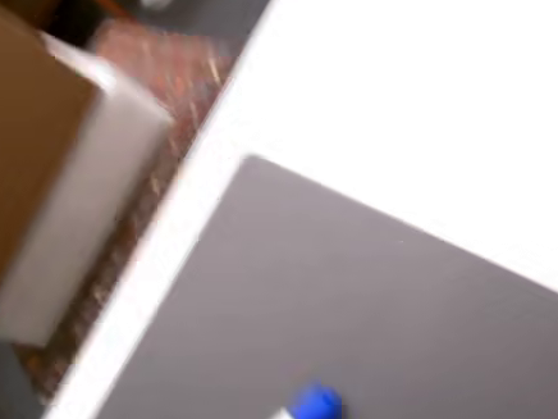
[request] distance camera pixel (233, 201)
In centimetres, please.
[reply] 34.5
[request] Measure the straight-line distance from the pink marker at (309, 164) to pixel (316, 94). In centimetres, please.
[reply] Can't see any pink marker
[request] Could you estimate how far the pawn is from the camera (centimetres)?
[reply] Pawn not found
[request] Tell me the distance between the camera and pixel (554, 13). In centimetres, please.
[reply] 25.6
[request] Give a pixel on a blue marker, and its distance along the optical axis in centimetres.
[reply] (314, 410), 25.0 centimeters
